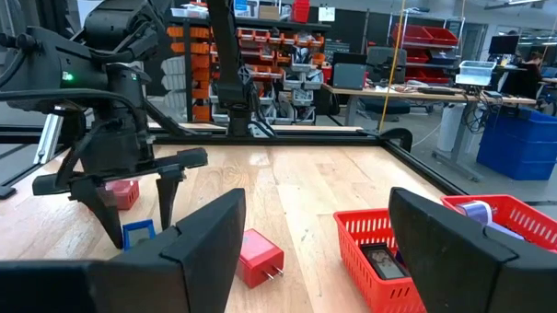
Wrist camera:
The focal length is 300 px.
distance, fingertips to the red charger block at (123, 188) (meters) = 0.41
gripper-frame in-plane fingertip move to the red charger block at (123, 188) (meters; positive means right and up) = -0.25, -0.15
